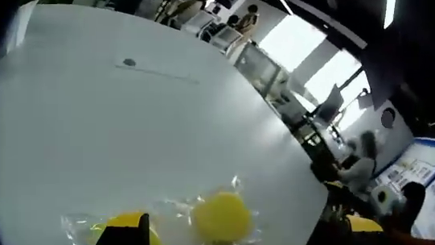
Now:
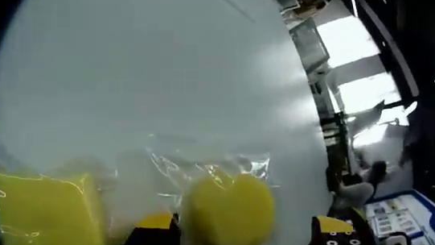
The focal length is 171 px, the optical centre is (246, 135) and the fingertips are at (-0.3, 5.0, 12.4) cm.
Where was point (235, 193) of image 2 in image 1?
[216, 205]
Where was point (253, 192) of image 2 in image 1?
[227, 200]
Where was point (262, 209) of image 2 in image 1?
[237, 209]
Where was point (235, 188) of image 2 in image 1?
[215, 201]
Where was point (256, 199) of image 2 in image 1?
[230, 204]
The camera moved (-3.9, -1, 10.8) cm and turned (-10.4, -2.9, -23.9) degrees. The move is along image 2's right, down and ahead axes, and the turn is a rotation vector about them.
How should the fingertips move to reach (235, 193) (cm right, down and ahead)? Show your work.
Same point in image 1: (216, 205)
Lens distortion: too large to triangulate
Estimated depth ≈ 12.8 cm
Right of the camera ≈ -0.8 cm
Down from the camera ≈ 4.6 cm
Offset = (right, down, depth) − fingertips = (-0.8, 4.6, 12.8) − (-0.3, 5.0, 12.4) = (-0.5, -0.4, 0.4) cm
Is that point where the fingertips would close? yes
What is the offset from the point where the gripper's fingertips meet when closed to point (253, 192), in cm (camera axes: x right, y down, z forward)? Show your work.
Same point in image 1: (227, 200)
Lens distortion: too large to triangulate
Estimated depth ≈ 13.9 cm
Right of the camera ≈ 0.6 cm
Down from the camera ≈ 4.8 cm
Offset = (right, down, depth) − fingertips = (0.6, 4.8, 13.9) − (-0.3, 5.0, 12.4) = (0.9, -0.2, 1.5) cm
Is that point where the fingertips would close? maybe
